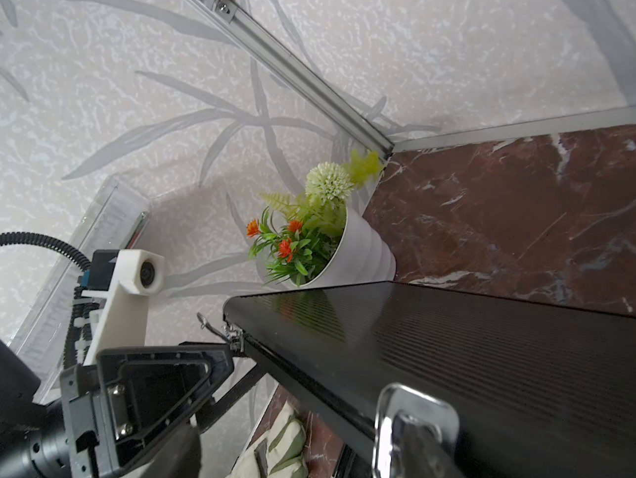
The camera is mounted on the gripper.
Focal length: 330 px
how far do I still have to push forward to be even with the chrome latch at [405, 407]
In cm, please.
0.6 centimetres in the pointing direction.
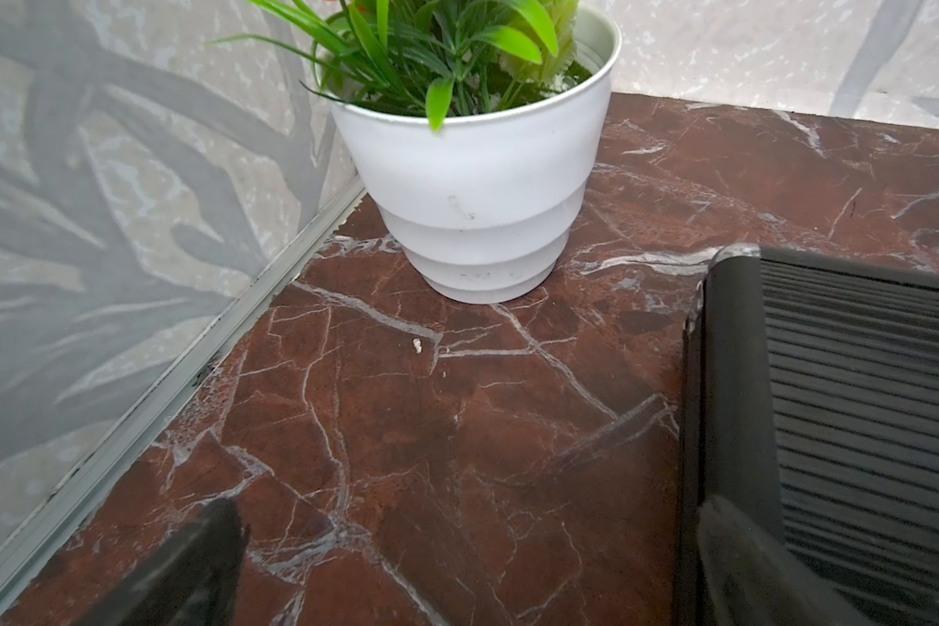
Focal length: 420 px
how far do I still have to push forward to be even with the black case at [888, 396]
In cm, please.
3.3 centimetres in the pointing direction.
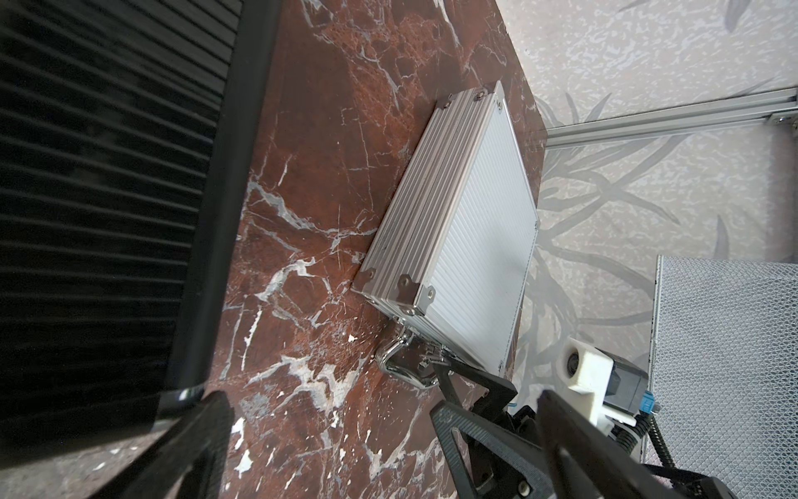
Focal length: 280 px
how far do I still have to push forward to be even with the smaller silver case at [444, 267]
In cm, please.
11.2 centimetres in the pointing direction.
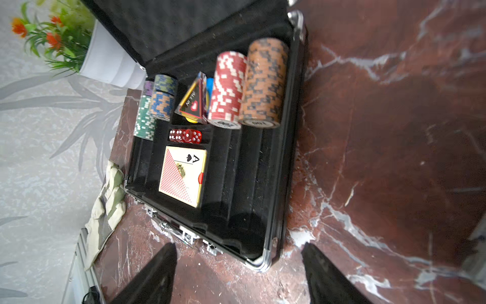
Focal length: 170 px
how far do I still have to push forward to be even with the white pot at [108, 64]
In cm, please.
29.4 centimetres in the pointing direction.
